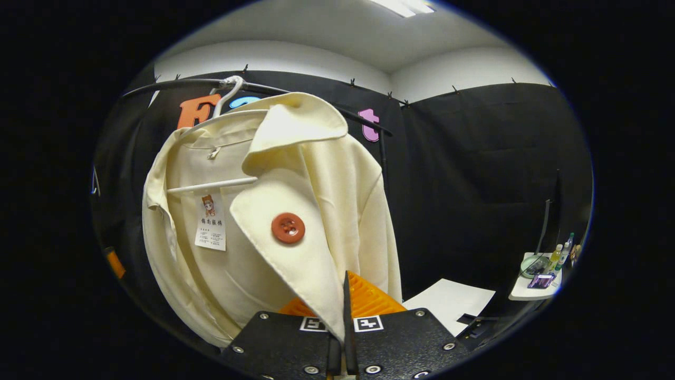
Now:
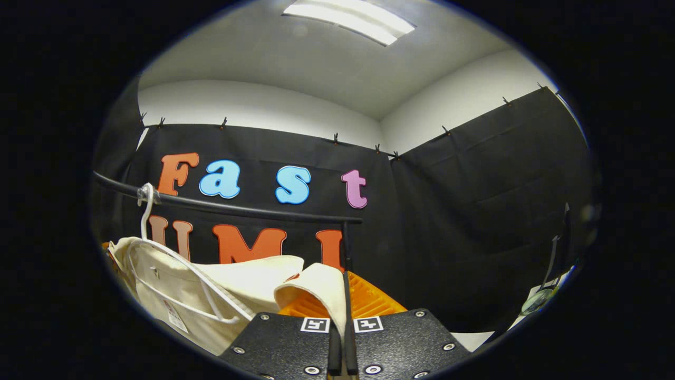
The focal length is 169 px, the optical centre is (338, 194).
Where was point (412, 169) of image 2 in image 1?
[420, 116]
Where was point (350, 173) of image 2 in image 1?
[365, 111]
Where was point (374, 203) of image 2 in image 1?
[384, 139]
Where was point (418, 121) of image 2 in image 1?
[429, 78]
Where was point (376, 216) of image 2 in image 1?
[385, 150]
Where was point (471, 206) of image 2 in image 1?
[473, 154]
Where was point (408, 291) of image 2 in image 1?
[413, 227]
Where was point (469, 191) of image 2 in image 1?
[472, 141]
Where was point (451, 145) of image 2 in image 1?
[458, 102]
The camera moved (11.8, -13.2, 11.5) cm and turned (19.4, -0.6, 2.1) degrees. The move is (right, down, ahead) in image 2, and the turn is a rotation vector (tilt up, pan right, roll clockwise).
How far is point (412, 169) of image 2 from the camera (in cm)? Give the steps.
In image 1: (420, 116)
Lens distortion: too large to triangulate
Estimated depth ≈ 133.0 cm
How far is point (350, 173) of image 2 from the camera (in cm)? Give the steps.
In image 1: (365, 111)
Lens distortion: too large to triangulate
Estimated depth ≈ 119.4 cm
